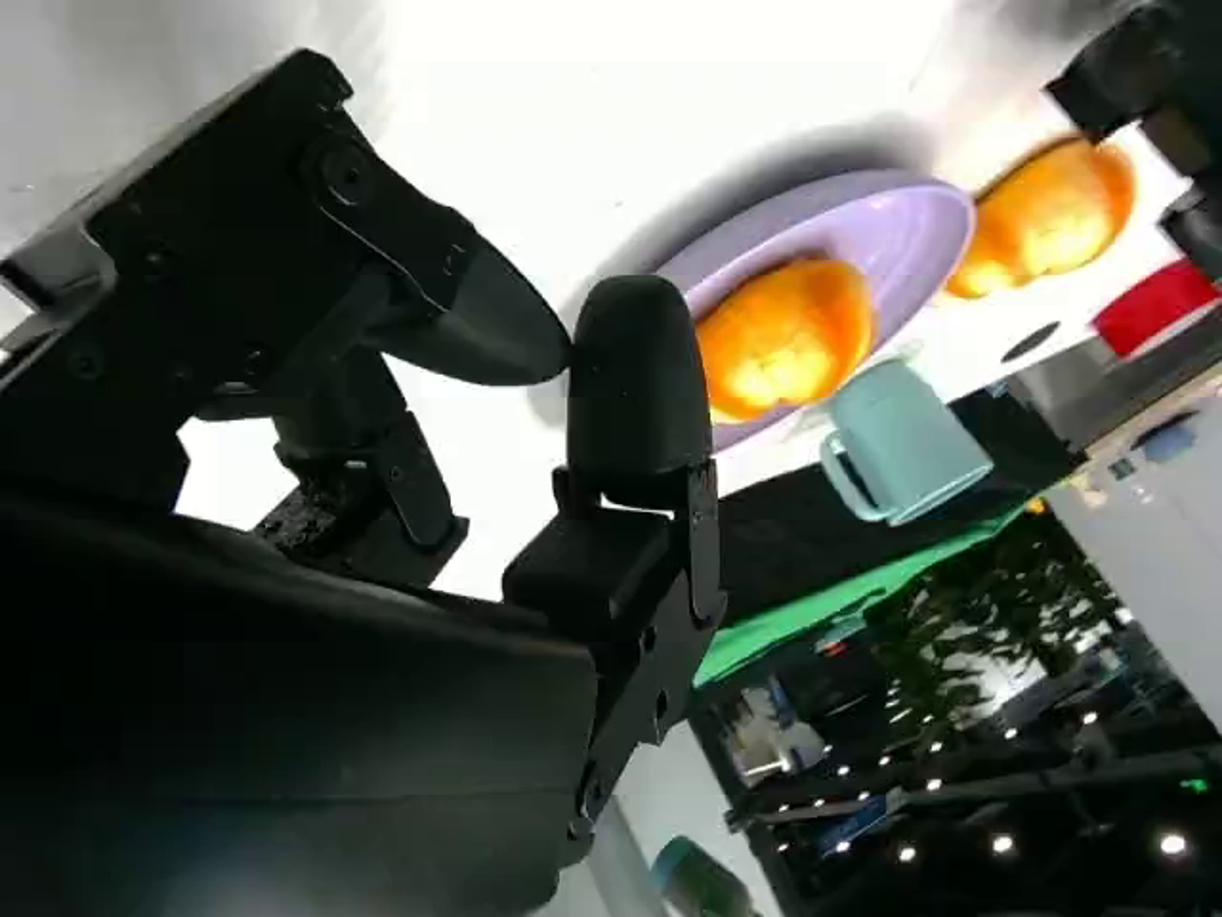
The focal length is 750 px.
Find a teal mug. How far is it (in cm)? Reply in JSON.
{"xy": [913, 457], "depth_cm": 48.6}
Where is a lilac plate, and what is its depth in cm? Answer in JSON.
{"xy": [898, 224], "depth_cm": 31.9}
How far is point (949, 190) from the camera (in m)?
0.277
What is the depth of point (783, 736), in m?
3.700
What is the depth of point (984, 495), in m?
1.063
